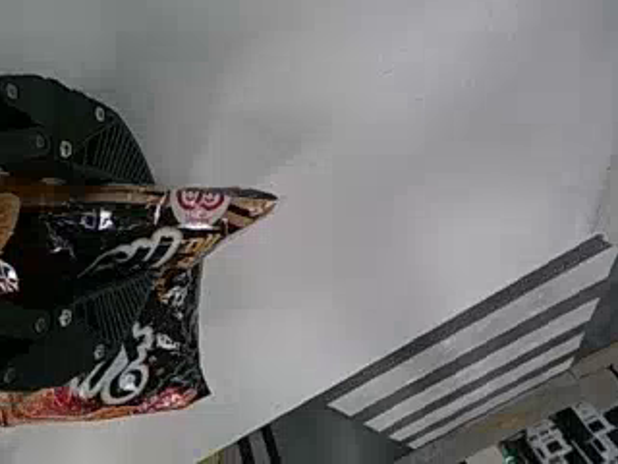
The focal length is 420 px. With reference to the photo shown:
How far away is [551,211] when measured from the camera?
0.438 m

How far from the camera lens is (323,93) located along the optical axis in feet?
0.771

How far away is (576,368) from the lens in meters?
5.468

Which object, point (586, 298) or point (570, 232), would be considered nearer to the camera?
point (570, 232)

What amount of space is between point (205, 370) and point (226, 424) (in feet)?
0.517

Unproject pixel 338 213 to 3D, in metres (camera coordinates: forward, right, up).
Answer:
(0.313, 0.021, 0.014)

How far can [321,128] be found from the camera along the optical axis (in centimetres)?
25.1

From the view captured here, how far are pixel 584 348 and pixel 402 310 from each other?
18.181ft

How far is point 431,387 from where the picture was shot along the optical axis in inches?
146.26

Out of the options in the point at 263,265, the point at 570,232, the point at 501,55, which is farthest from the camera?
the point at 570,232

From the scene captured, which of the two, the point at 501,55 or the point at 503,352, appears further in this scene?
the point at 503,352

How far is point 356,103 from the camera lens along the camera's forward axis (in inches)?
9.77

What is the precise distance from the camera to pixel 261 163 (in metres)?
0.252

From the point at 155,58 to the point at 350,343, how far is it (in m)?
0.375

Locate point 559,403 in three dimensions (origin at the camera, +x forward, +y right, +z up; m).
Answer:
(6.385, 3.681, -2.529)

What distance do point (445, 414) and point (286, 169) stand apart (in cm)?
517.1

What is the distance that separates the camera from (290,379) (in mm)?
493

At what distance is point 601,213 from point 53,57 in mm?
533

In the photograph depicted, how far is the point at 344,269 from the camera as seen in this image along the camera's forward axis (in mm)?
370

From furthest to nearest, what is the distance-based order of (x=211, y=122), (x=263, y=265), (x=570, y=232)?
(x=570, y=232) > (x=263, y=265) > (x=211, y=122)

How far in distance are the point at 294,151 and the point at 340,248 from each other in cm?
11.5

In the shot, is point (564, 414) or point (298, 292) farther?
point (564, 414)

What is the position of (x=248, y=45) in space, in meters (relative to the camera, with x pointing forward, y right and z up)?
(0.200, -0.030, 0.090)
